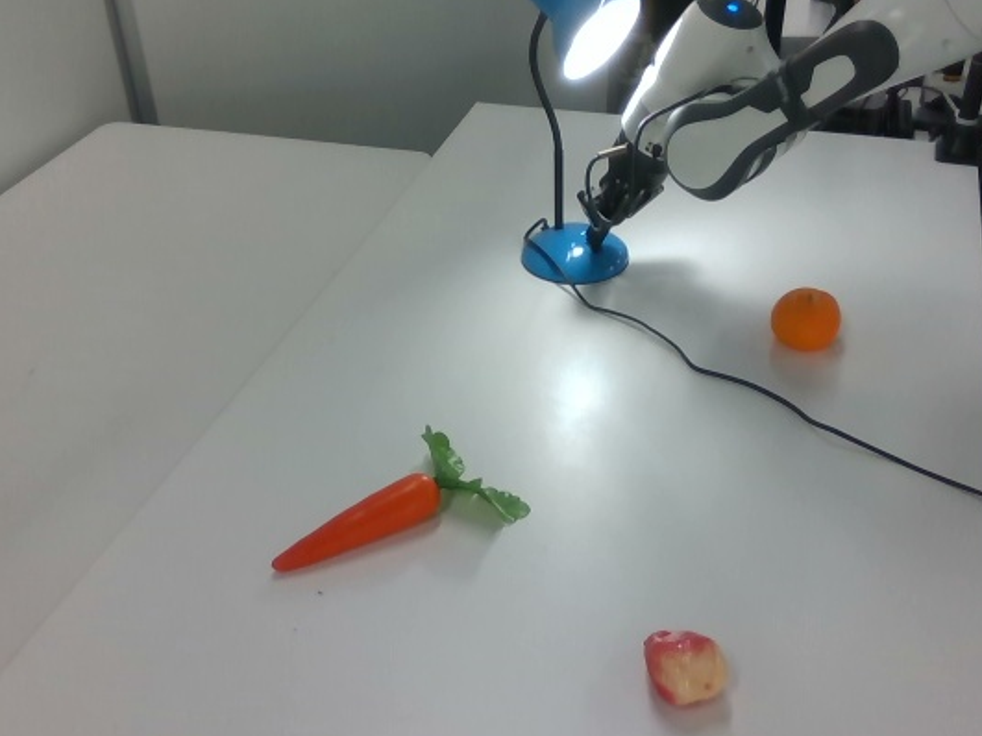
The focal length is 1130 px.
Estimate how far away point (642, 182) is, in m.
1.306
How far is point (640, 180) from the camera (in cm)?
130.4
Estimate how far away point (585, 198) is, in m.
1.338
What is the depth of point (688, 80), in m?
1.179
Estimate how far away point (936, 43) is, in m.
0.979
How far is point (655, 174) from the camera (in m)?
1.298
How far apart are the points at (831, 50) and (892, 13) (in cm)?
5.7
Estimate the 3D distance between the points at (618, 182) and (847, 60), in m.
0.363
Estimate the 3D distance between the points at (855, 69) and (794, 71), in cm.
5.6
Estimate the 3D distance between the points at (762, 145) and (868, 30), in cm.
14.0
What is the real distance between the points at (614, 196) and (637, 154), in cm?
7.6
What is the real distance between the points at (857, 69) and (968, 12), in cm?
9.7
